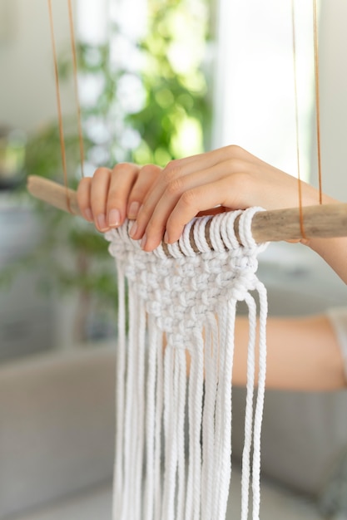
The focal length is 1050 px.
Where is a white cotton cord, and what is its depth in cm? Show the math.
Pixel: (259, 398)
Endpoints: (255, 519), (262, 283)
Span in pixels = √((262 − 255)² + (519 − 283)²) = 236 px
Actual span ≈ 18.0 cm
Depth = focal length × actual span ÷ span in pixels = 1050 × 18.0 ÷ 236 = 80.1 cm
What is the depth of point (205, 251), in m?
0.842
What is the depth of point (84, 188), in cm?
96.3
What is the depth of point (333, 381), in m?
1.206
